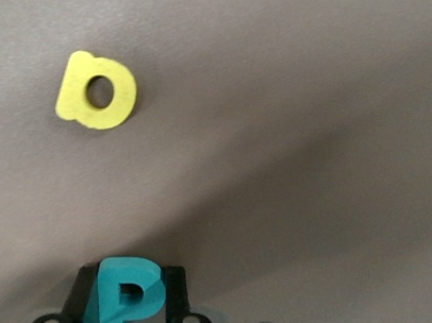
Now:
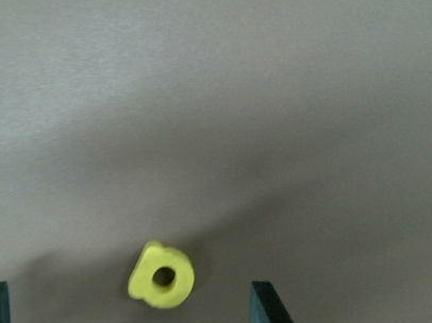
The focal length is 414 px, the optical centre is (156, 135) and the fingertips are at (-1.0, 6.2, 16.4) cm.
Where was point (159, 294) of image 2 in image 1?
[94, 112]
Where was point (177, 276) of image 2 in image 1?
[115, 88]
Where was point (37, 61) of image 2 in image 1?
out of view
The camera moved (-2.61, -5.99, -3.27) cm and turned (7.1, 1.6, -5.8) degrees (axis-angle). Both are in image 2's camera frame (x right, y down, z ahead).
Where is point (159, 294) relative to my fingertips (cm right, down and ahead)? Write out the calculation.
Match in image 1: (94, 112)
Lens distortion: small
Corrected for the turn = (94, 112) rotated by (-7.1, -1.6, 5.8) degrees = (82, 157)
Parallax in y = 157 − 294 = -137 px
Pixels from centre = 157 − 135 = 22 px
Depth = (focal length × move down − pixels from centre × move ahead) ÷ parallax = (414 × (-5.99) − 22 × (-3.27)) ÷ (-137) = (-2479.86 − (-71.94)) ÷ (-137) = -2407.92 ÷ (-137) = 17.6 cm
Right of the camera = (x − centre x) × depth ÷ focal length = (159 − 156) × 17.6 ÷ 414 = 0.1 cm
Down from the camera = (y − centre y) × depth ÷ focal length = (294 − 135) × 17.6 ÷ 414 = 6.8 cm
From the fingertips = (right, down, depth) − fingertips = (0.1, 6.8, 17.6) − (-1.0, 6.2, 16.4) = (1.1, 0.6, 1.2) cm
Is that point where the fingertips would close? maybe
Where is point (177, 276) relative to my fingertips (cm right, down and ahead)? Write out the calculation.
Match in image 1: (115, 88)
Lens distortion: small
Corrected for the turn = (115, 88) rotated by (-7.1, -1.6, 5.8) degrees = (106, 135)
Parallax in y = 135 − 276 = -141 px
Pixels from centre = 135 − 135 = 0 px
Depth = (focal length × move down − pixels from centre × move ahead) ÷ parallax = (414 × (-5.99) − 0 × (-3.27)) ÷ (-141) = (-2479.86 − 0) ÷ (-141) = -2479.86 ÷ (-141) = 17.6 cm
Right of the camera = (x − centre x) × depth ÷ focal length = (177 − 156) × 17.6 ÷ 414 = 0.9 cm
Down from the camera = (y − centre y) × depth ÷ focal length = (276 − 135) × 17.6 ÷ 414 = 6.0 cm
From the fingertips = (right, down, depth) − fingertips = (0.9, 6.0, 17.6) − (-1.0, 6.2, 16.4) = (1.9, -0.2, 1.2) cm
Is that point where the fingertips would close? maybe
